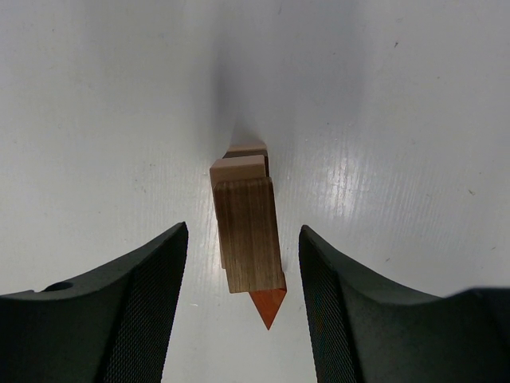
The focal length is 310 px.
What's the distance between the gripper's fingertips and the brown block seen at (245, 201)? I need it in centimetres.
1.6 centimetres
